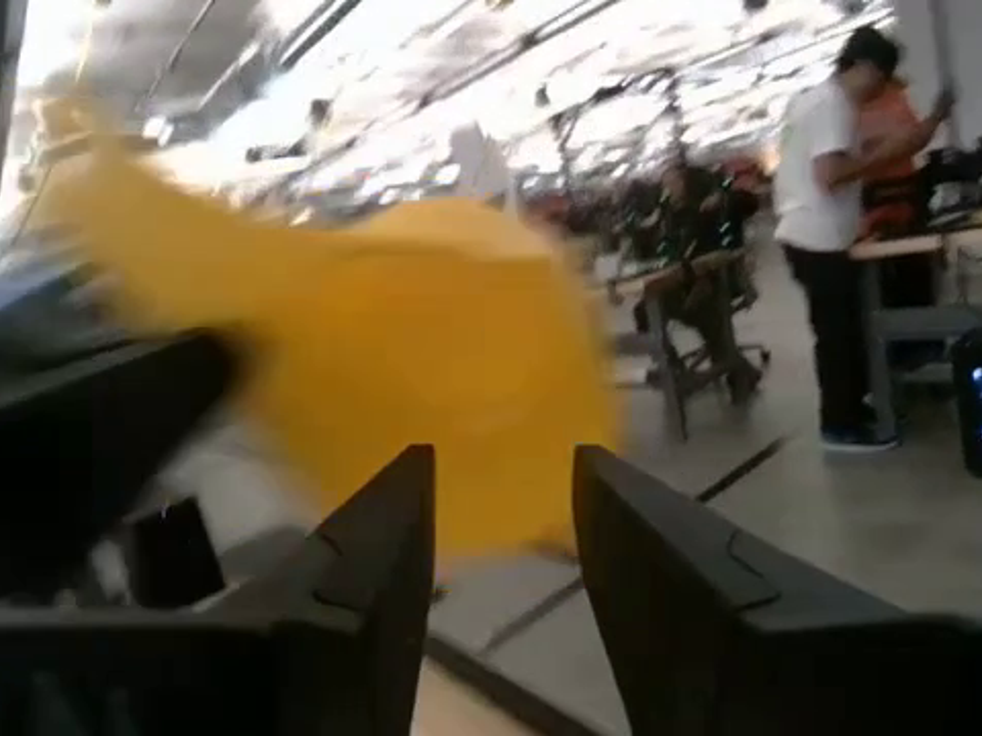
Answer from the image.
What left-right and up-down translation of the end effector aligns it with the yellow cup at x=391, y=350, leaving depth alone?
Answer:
Left 2.2 cm, then up 1.0 cm
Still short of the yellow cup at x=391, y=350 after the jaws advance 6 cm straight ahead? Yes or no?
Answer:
No
